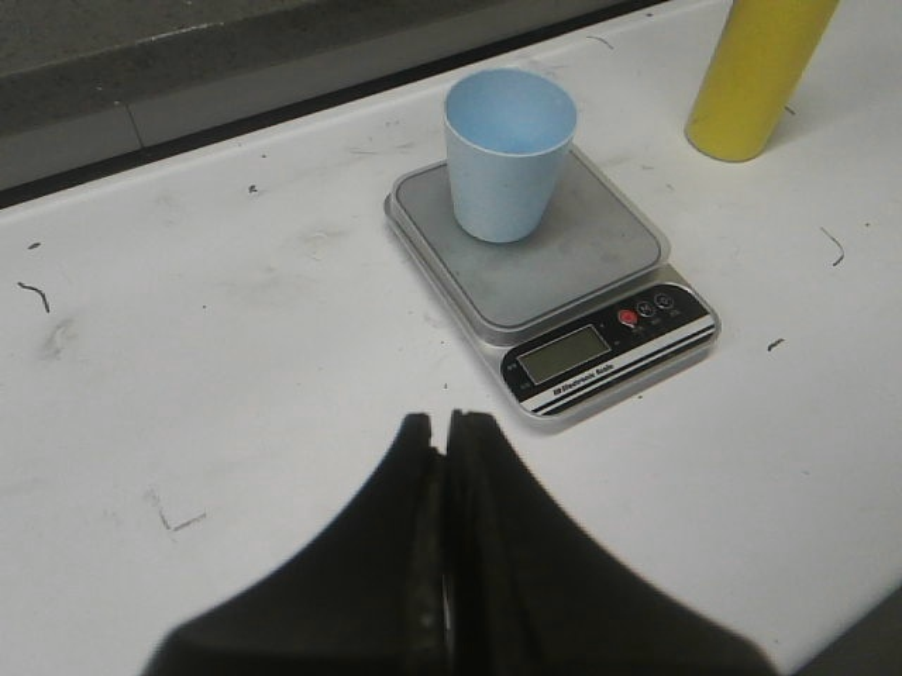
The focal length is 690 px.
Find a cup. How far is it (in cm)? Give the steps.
Position in the image: (509, 116)
Endpoints: (510, 68), (510, 241)
Size in pixels = 241 − 68 = 173 px
True size ≈ 10.1 cm
Depth = focal length × true size ÷ size in pixels = 690 × 10.1 ÷ 173 = 40.3 cm
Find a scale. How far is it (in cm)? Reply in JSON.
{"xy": [578, 313], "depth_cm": 42.4}
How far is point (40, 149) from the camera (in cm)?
47.2
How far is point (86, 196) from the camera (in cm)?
49.6
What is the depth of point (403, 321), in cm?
44.3
